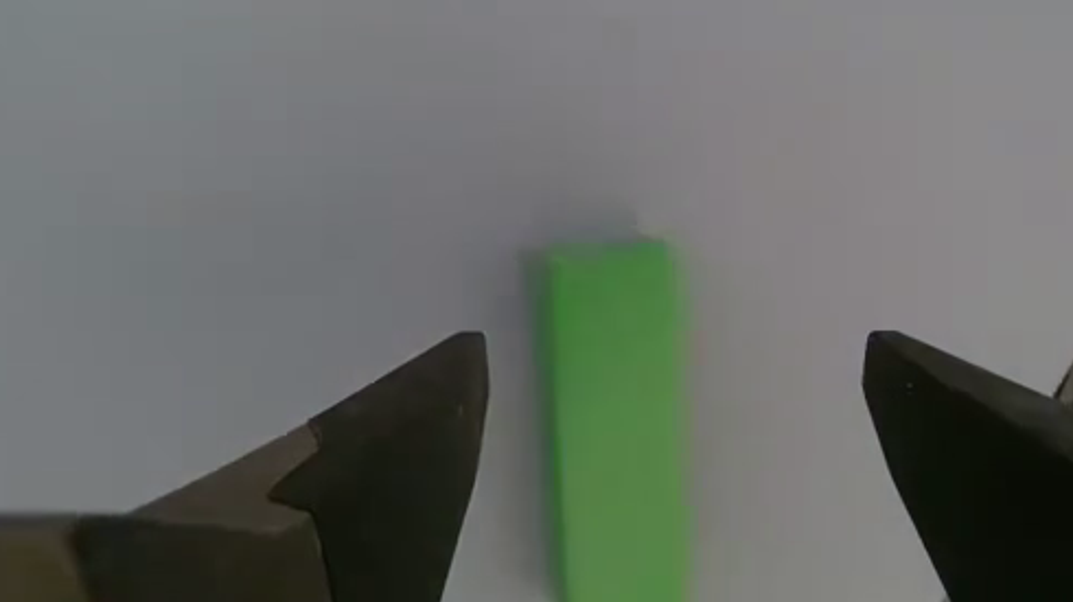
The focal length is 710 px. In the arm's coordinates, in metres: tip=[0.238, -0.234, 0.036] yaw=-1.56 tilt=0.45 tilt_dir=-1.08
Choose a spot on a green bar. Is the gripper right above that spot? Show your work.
Green bar: at (614, 430)
Spot straight below the gripper: (597, 317)
Error right in the image ≈ 0.004 m
Error up in the image ≈ -0.023 m
Image right, in the arm's axes = (cos(yaw), sin(yaw)) = (cos(-1.56), sin(-1.56)) = (0.011, -1.000)
Image up, in the arm's axes = (-sin(yaw), cos(yaw)) = (1.000, 0.011)
Move = error right × image right + error up × image up = 0.004 × (0.011, -1.000) + (-0.023) × (1.000, 0.011) = (-0.023, -0.004) m
Goal = tip + move = (0.238, -0.234) + (-0.023, -0.004) = (0.215, -0.238) m
Length of the move = √((-0.023)² + (-0.004)²) = 0.023 m
Lined up (within 0.02 m)? 0.023 ≥ 0.02, so no
